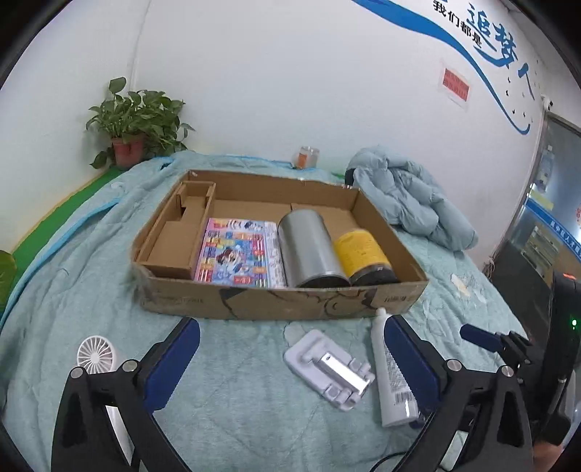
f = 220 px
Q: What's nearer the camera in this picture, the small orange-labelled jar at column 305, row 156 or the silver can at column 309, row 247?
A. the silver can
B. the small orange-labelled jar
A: A. the silver can
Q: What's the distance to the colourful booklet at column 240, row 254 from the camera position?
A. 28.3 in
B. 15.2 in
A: B. 15.2 in
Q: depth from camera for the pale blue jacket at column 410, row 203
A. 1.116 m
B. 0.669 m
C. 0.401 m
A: B. 0.669 m
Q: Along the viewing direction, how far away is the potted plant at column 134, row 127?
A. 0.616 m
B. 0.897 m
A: A. 0.616 m
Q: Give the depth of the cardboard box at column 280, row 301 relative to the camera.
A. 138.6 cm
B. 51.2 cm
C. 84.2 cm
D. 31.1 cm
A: D. 31.1 cm
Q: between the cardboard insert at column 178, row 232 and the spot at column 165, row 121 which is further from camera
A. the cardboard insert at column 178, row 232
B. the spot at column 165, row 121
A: B. the spot at column 165, row 121
